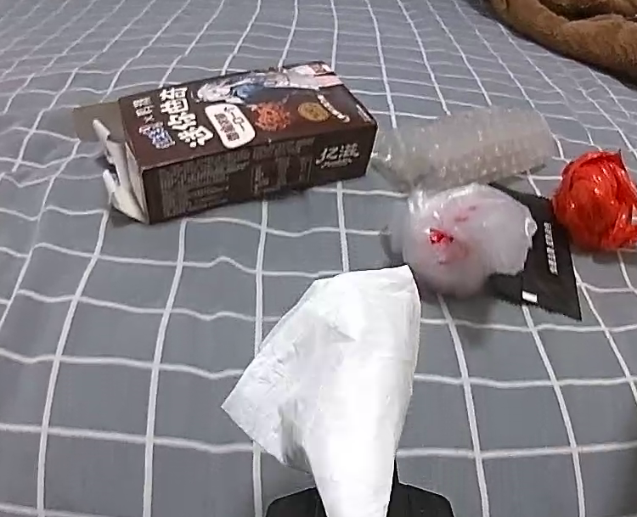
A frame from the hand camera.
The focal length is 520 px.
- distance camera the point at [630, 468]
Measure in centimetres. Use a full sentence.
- The distance between the lens and the point at [630, 468] is 20.8 centimetres.
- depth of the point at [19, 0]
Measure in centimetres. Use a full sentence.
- The range from the camera to the point at [19, 0] is 68.1 centimetres.
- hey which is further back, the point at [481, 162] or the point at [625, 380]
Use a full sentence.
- Between the point at [625, 380] and the point at [481, 162], the one that lies farther from the camera is the point at [481, 162].
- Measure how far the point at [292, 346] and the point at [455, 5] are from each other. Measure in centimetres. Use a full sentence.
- Measured in 3D, the distance from the point at [292, 346] to the point at [455, 5] is 79.0 centimetres.
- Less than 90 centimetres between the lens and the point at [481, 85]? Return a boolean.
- true
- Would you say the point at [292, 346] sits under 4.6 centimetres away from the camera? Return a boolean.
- false
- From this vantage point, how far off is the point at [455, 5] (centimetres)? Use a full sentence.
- The distance from the camera to the point at [455, 5] is 74.1 centimetres.
